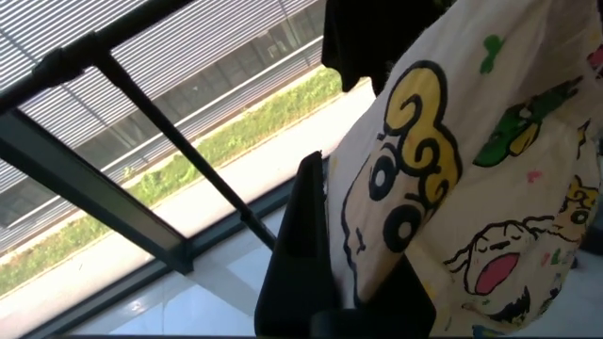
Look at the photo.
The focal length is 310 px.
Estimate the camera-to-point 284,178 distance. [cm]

134.1 centimeters.

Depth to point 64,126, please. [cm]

100.2 centimeters.

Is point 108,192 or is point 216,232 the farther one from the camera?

Point 216,232.

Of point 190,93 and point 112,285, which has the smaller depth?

Point 190,93.

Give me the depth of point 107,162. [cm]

111.9 centimeters.

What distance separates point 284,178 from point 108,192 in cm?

65.4 centimeters.

